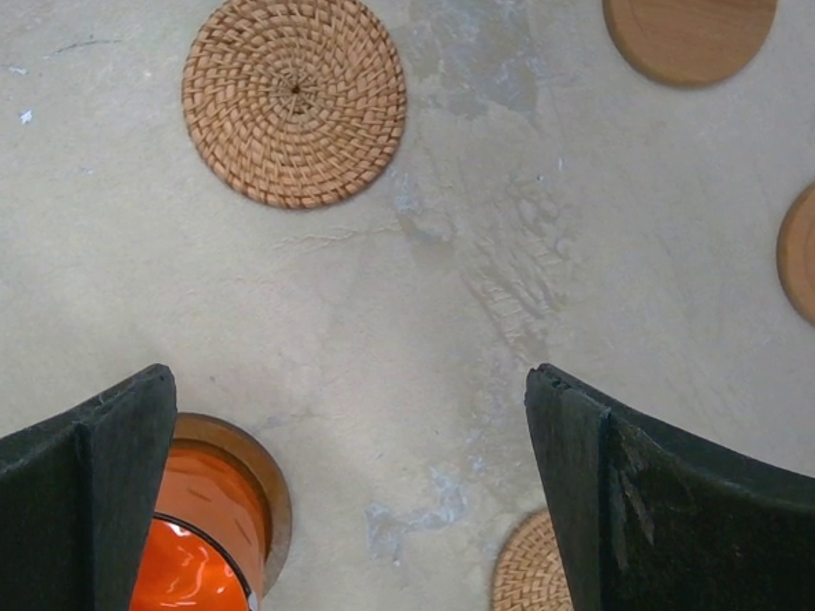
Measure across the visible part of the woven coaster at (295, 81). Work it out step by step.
Real span ≈ 10.6 cm
Edges: (183, 95), (405, 95)
Span in pixels = 405 - 183 = 222 px
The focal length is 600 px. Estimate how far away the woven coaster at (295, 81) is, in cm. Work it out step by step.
Depth = focal length * real span / span in pixels = 600 * 10.6 / 222 = 28.6 cm
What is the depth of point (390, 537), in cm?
31.1
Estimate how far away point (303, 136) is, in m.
0.29
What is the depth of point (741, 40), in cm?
30.1
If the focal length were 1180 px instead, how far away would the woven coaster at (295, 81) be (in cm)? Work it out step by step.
Depth = focal length * real span / span in pixels = 1180 * 10.6 / 222 = 56.3 cm
